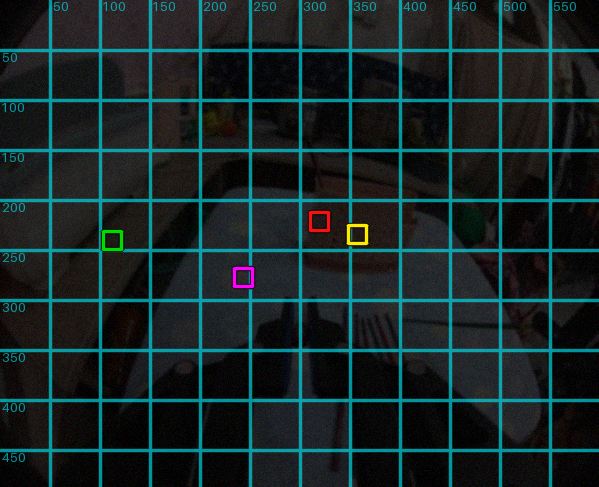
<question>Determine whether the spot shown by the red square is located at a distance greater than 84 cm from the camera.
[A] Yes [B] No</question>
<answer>B</answer>
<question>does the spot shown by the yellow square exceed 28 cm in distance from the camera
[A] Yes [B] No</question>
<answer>A</answer>
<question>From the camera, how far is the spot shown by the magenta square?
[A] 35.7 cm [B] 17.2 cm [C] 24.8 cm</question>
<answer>A</answer>
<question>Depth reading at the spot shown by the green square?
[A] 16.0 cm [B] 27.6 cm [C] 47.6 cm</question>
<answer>B</answer>
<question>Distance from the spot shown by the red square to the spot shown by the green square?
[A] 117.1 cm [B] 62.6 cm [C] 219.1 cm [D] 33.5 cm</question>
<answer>D</answer>
